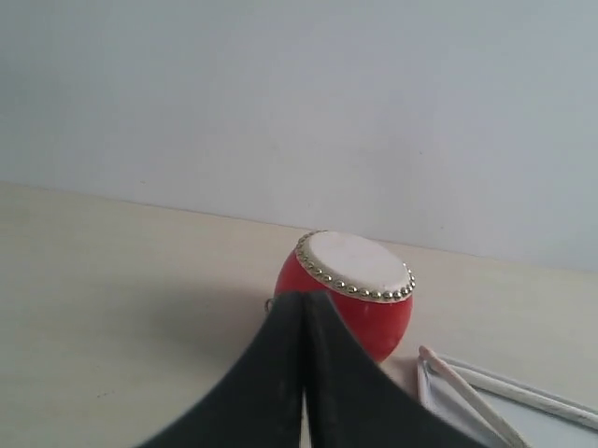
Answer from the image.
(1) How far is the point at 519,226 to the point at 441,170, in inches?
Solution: Roughly 8.1 inches in a straight line.
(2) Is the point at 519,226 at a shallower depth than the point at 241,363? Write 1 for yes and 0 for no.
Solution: 0
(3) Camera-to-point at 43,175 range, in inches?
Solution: Looks like 24.7 inches.
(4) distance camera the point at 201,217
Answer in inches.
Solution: It's about 27.0 inches away.
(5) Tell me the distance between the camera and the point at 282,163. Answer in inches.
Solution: Around 27.0 inches.
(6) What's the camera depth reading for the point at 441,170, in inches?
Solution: Its depth is about 29.3 inches.
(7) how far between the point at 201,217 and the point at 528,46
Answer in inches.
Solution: Straight line: 21.3 inches.
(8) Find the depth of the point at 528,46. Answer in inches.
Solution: Around 26.7 inches.
